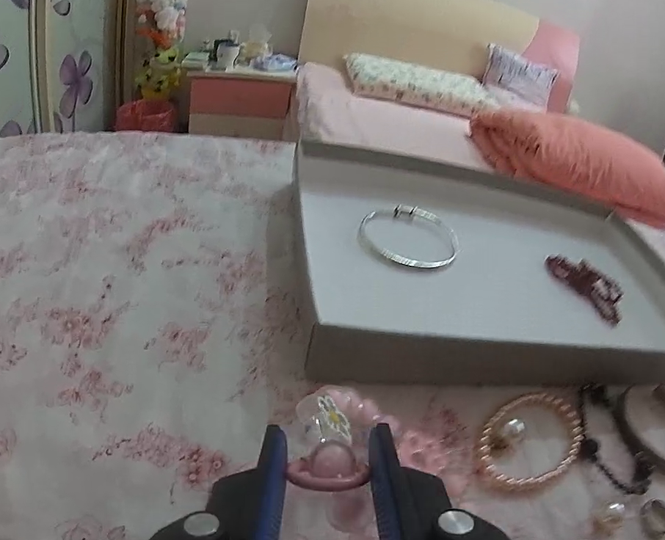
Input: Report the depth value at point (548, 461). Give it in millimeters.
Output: About 182 mm.
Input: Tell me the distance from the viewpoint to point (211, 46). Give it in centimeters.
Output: It's 187.9 cm away.
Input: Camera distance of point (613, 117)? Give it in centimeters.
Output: Maybe 235.3 cm.
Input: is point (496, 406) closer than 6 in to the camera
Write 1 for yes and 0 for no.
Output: 0
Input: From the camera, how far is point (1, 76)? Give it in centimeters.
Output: The camera is 94.5 cm from point (1, 76).
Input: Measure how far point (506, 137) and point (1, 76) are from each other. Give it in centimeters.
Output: 155.3 cm or so.
